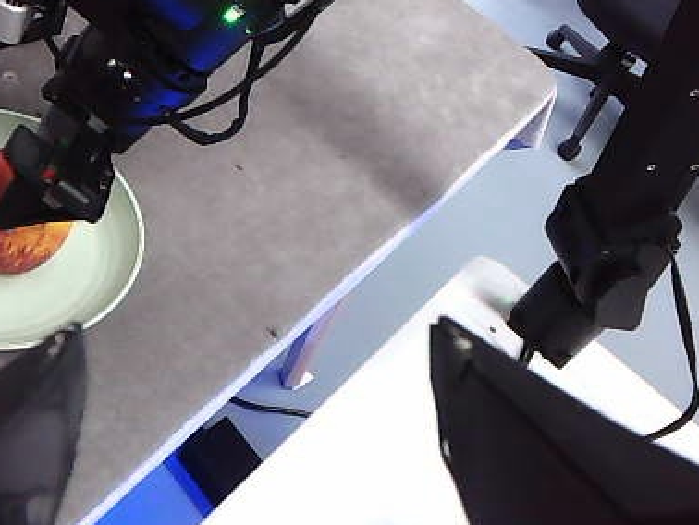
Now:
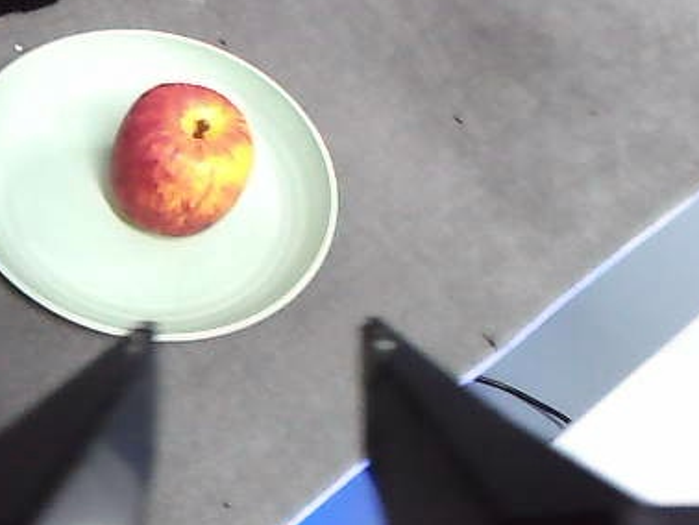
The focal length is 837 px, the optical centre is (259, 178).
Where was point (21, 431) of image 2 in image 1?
on the gripper
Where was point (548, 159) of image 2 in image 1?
[310, 193]
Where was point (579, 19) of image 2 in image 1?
[329, 85]
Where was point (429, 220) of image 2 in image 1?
[220, 246]
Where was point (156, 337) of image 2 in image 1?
[2, 350]
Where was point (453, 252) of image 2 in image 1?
[240, 268]
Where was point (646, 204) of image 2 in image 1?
[385, 222]
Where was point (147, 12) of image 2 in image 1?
out of view
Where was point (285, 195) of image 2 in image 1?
[102, 232]
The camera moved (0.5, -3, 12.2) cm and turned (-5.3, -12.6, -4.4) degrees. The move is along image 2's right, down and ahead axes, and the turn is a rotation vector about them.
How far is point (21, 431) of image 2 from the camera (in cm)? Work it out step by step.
Match in image 1: it moves with the camera, so can't triangulate
Depth by eye: about 9.4 cm
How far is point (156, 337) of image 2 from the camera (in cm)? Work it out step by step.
Match in image 1: (2, 350)
Lens distortion: small
Corrected for the turn = (2, 350) rotated by (5.3, 12.6, 4.4) degrees = (187, 253)
Disparity in y = 253 - 337 = -84 px
Pixels from centre = 253 - 178 = 75 px
Depth = (focal length * move down - pixels from centre * move ahead) / disparity = (837 * (-3) - 75 * 12.2) / (-84) = (-2511 - 915) / (-84) = -3426 / (-84) = 40.8 cm
